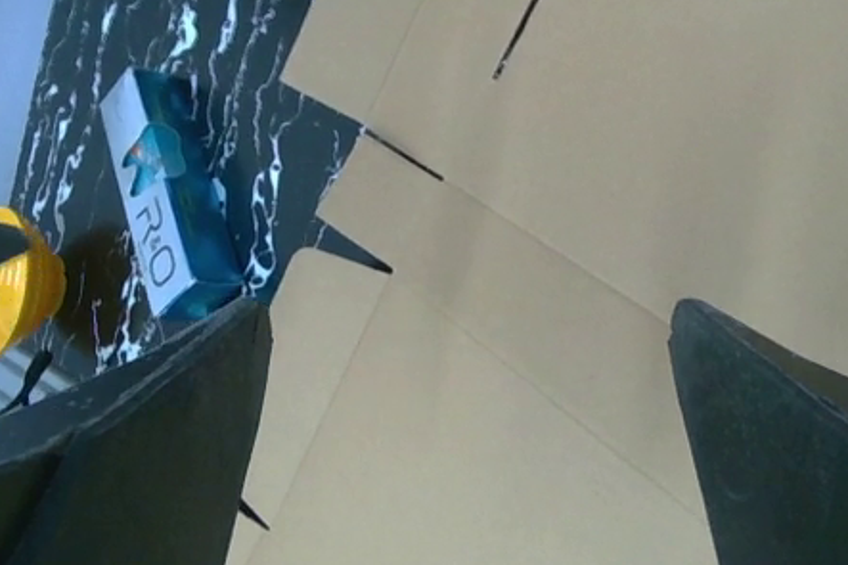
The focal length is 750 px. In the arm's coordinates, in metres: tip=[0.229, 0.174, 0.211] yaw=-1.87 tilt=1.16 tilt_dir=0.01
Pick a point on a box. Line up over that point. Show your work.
Box: at (177, 226)
Spot straight below the gripper: (758, 335)
Error right in the image ≈ -0.352 m
Error up in the image ≈ 0.079 m
Image right, in the arm's axes = (cos(yaw), sin(yaw)) = (cos(-1.87), sin(-1.87)) = (-0.295, -0.956)
Image up, in the arm's axes = (-sin(yaw), cos(yaw)) = (0.956, -0.295)
Move = error right × image right + error up × image up = -0.352 × (-0.295, -0.956) + 0.079 × (0.956, -0.295) = (0.179, 0.313) m
Target = tip + move = (0.229, 0.174) + (0.179, 0.313) = (0.408, 0.487) m
Length of the move = √(0.179² + 0.313²) = 0.361 m
Lined up already (within 0.02 m)? 0.361 ≥ 0.02, so no
